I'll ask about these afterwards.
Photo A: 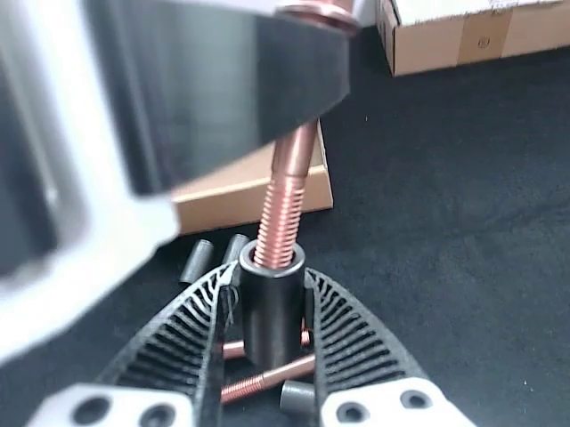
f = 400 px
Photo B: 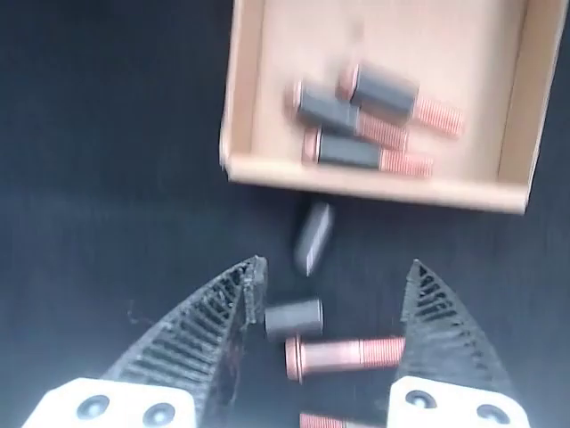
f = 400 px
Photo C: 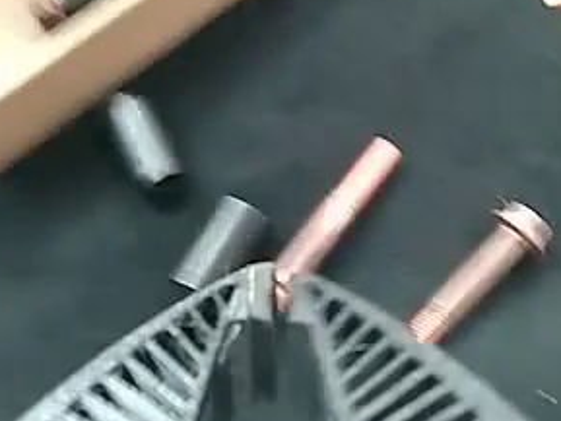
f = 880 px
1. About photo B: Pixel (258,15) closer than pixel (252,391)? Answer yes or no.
yes
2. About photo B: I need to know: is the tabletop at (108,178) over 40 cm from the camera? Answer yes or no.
no
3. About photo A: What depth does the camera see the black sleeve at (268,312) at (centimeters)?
It's 12.0 cm away.
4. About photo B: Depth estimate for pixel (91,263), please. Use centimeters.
Maybe 28.4 cm.
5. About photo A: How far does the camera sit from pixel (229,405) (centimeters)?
I'd estimate 24.9 cm.
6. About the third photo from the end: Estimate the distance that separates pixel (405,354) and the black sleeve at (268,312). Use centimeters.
My estimate is 4.3 cm.
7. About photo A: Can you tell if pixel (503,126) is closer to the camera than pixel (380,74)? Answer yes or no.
yes
